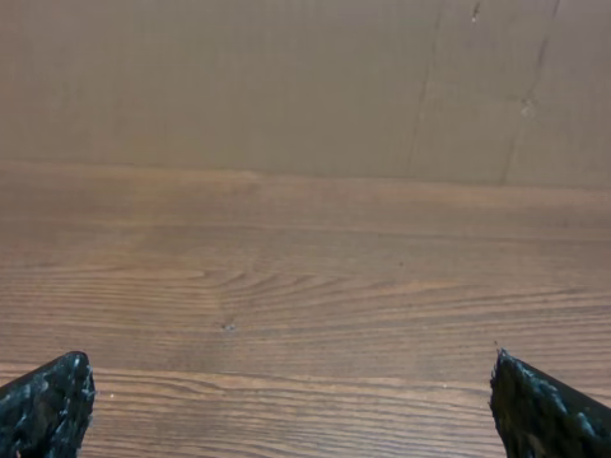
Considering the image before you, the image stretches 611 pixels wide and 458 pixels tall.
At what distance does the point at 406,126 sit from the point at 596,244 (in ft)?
0.906

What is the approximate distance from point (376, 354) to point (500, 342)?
10.7 cm

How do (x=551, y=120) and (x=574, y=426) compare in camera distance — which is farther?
(x=551, y=120)

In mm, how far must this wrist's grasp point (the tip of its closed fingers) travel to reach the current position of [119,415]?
223

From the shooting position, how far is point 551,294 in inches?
15.68

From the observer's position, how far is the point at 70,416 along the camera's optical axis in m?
0.085

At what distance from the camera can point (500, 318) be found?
0.365 m

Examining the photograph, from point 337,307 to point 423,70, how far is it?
361 mm

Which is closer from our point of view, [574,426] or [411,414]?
[574,426]

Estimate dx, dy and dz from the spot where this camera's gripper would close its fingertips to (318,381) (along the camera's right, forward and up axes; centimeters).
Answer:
(1.2, 20.2, -7.5)

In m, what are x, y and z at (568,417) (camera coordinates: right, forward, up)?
(0.045, 0.071, -0.032)

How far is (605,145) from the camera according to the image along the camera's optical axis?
60.3cm

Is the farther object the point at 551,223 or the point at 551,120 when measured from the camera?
the point at 551,120

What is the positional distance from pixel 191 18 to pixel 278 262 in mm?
340

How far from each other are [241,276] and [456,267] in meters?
0.220

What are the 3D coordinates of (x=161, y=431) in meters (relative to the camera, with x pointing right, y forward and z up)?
(-0.091, 0.256, -0.127)

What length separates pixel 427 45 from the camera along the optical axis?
1.765ft

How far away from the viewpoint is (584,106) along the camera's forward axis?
576 millimetres

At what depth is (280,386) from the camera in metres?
0.291

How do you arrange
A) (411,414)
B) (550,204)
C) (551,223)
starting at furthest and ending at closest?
(550,204) → (551,223) → (411,414)

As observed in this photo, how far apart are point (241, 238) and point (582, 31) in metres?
0.506

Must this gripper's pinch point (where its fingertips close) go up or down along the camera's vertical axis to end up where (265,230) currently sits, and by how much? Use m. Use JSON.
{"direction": "up", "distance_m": 0.032}

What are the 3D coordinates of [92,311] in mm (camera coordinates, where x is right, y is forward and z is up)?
(-180, 344, -69)

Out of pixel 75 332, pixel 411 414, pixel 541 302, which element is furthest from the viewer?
pixel 541 302

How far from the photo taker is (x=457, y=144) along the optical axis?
60.2 cm

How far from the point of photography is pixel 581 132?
0.594m

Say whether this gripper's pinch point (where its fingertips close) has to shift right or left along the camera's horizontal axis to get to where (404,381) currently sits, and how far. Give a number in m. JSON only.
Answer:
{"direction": "right", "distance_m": 0.074}
